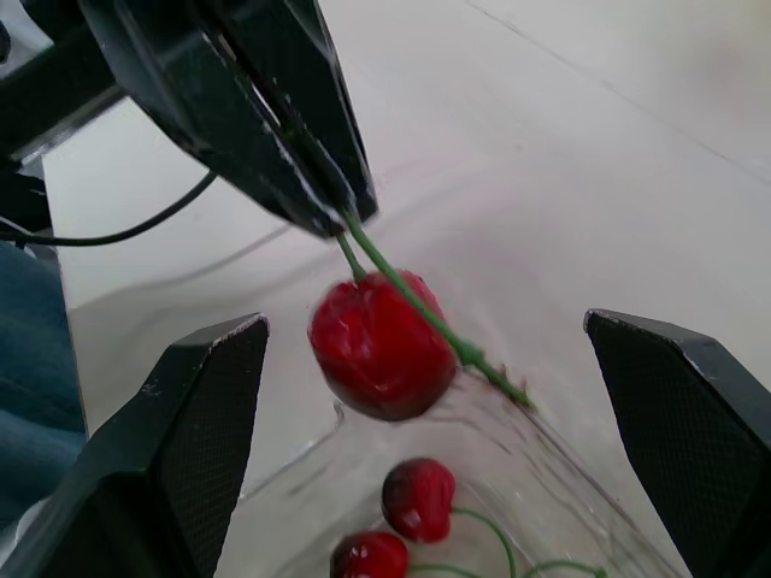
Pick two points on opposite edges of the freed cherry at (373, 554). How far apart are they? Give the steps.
Real size: about 2.9 cm
Endpoints: (333, 554), (407, 554)
Size in the image = 407 - 333 = 74 px
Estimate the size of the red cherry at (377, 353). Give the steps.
Real size: about 3.0 cm
Endpoints: (325, 297), (429, 407)
Size in the image = sqrt((429 - 325)^2 + (407 - 297)^2) = 151 px
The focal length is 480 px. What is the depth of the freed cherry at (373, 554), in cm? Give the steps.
Depth = focal length * real size / size in the image = 480 * 2.9 / 74 = 18.8 cm
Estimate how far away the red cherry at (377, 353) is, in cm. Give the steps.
Depth = focal length * real size / size in the image = 480 * 3.0 / 151 = 9.5 cm
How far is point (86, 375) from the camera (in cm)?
28.3
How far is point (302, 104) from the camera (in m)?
0.075
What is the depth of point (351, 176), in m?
0.082
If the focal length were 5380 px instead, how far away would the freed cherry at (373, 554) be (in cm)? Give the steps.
Depth = focal length * real size / size in the image = 5380 * 2.9 / 74 = 210.8 cm
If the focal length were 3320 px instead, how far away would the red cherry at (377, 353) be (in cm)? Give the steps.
Depth = focal length * real size / size in the image = 3320 * 3.0 / 151 = 66.0 cm
